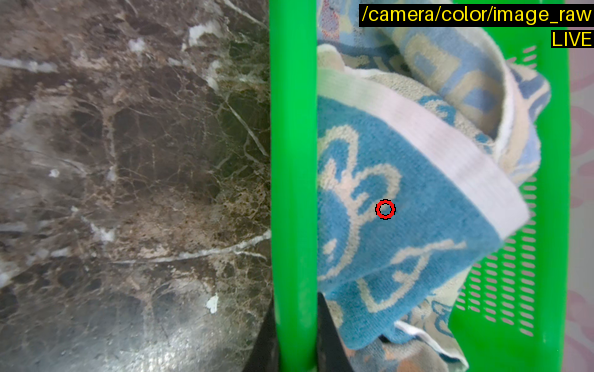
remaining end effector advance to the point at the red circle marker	0.9 cm.
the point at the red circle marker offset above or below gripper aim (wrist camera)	4.2 cm up.
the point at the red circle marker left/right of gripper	Right.
